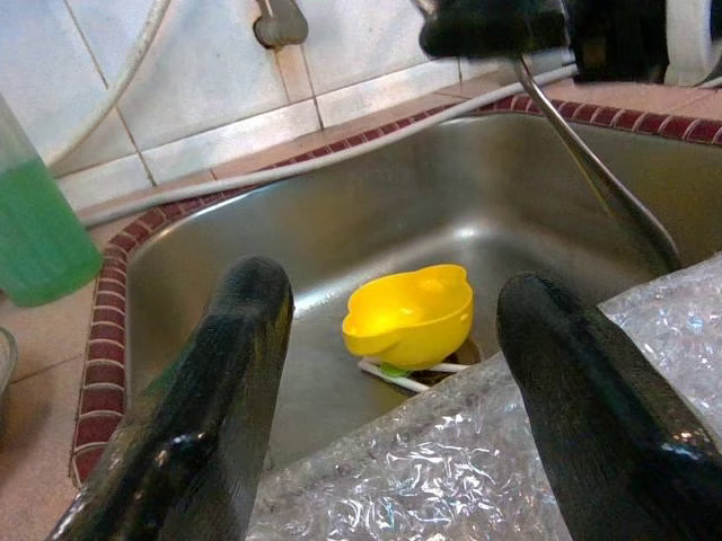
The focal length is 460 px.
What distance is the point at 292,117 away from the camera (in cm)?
48.1

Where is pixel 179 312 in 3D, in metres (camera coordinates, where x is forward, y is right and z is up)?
(0.367, -0.151, -0.033)

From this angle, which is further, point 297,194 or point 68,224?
point 297,194

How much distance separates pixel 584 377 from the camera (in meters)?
0.07

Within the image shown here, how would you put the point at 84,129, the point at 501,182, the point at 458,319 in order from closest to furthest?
1. the point at 458,319
2. the point at 84,129
3. the point at 501,182

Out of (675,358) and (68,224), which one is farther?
(68,224)

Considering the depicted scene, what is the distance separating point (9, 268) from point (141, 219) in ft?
0.39

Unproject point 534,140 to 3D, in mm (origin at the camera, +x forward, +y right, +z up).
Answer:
(433, 162, 127)

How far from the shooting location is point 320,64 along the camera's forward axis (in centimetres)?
47.4

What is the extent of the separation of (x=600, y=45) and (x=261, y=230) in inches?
12.68

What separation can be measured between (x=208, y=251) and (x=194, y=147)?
0.12 metres

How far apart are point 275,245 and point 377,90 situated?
0.720 ft

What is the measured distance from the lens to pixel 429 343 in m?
0.35

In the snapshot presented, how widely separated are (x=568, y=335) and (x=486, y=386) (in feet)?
0.20

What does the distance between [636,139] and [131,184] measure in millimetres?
446

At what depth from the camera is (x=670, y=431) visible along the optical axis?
0.06m

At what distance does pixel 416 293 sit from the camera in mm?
400

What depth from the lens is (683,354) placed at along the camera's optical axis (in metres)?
0.12

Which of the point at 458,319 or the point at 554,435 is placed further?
the point at 458,319

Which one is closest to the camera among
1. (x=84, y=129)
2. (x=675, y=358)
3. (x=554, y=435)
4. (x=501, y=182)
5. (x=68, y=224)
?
(x=554, y=435)

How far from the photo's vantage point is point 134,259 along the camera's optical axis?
34.5 centimetres

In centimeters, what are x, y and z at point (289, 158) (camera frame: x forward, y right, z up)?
(43.6, -7.3, 11.0)

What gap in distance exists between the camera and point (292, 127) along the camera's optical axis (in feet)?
1.59
